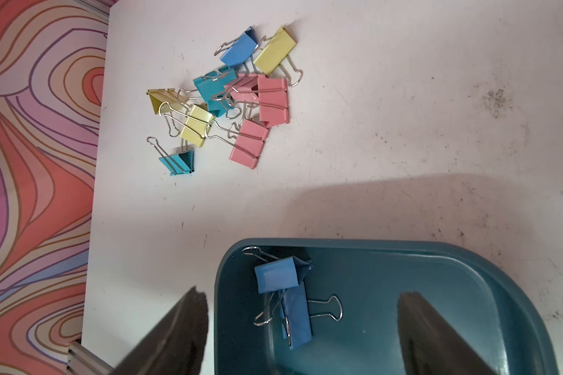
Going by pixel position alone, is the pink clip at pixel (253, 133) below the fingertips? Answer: No.
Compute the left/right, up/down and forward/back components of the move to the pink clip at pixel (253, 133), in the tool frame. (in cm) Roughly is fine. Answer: Go 7 centimetres to the left, 3 centimetres down and 24 centimetres forward.
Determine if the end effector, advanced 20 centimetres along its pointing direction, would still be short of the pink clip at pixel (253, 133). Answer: Yes.
